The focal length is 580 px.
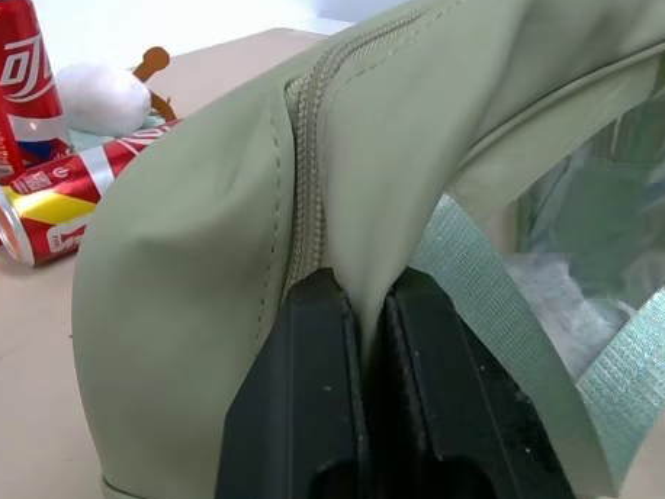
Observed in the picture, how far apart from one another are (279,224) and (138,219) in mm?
27

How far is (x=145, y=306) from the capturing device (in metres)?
0.10

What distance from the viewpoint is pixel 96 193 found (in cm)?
32.2

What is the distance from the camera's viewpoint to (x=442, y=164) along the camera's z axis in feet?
0.31

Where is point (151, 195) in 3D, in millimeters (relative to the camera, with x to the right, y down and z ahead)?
(-35, -11, 109)

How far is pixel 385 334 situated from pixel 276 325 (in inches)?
0.60

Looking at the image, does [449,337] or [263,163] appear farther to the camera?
[263,163]

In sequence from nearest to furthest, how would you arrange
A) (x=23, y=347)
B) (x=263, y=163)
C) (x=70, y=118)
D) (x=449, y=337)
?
(x=449, y=337)
(x=263, y=163)
(x=23, y=347)
(x=70, y=118)

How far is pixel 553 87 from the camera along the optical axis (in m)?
0.12

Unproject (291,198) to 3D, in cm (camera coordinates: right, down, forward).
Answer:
(-0.7, -0.9, 10.1)

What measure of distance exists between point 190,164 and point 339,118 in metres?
0.03

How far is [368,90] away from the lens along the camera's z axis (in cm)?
10.4

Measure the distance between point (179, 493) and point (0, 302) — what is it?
240 millimetres

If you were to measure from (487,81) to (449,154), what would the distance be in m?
0.02

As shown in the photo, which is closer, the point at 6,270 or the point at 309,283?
the point at 309,283

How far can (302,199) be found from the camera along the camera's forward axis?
101 mm

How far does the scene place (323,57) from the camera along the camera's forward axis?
0.11 metres

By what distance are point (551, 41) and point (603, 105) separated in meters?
0.02

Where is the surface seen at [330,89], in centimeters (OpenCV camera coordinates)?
(0.0, -3.0, 10.6)

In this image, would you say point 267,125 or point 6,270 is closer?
point 267,125

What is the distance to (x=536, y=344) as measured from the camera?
111 millimetres

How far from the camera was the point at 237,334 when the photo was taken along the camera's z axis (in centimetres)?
10.6

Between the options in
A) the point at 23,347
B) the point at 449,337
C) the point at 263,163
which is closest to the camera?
the point at 449,337
